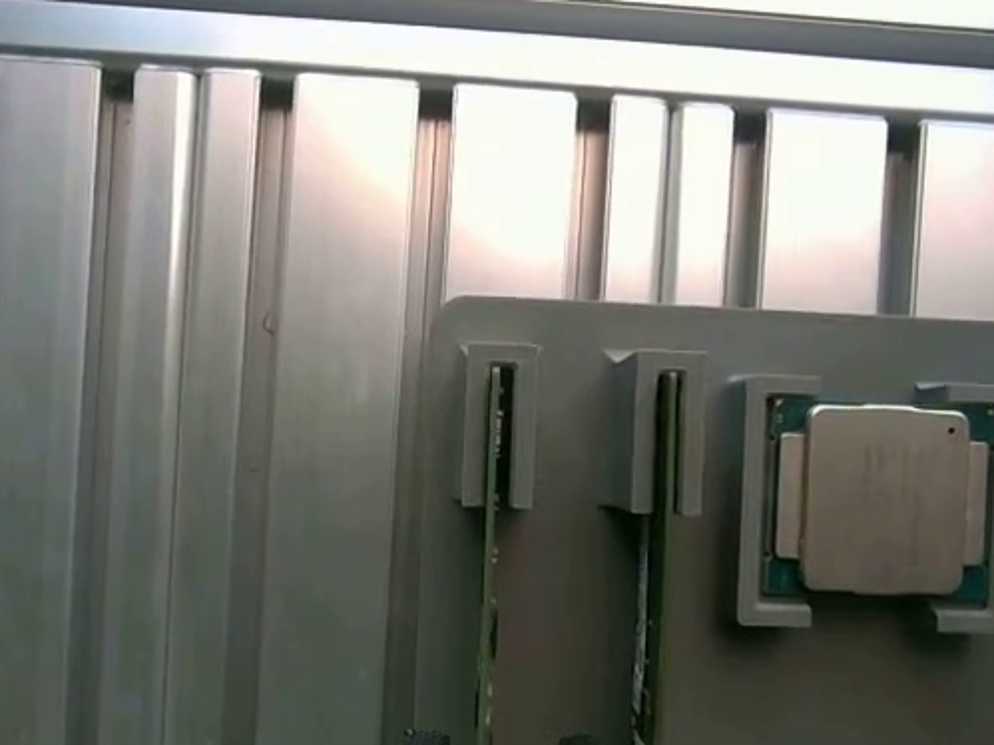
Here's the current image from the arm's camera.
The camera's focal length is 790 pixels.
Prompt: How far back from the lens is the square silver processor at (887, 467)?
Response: The camera is 0.177 meters from the square silver processor at (887, 467).

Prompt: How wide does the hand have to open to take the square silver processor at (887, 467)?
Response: Roughly 0.038 meters.

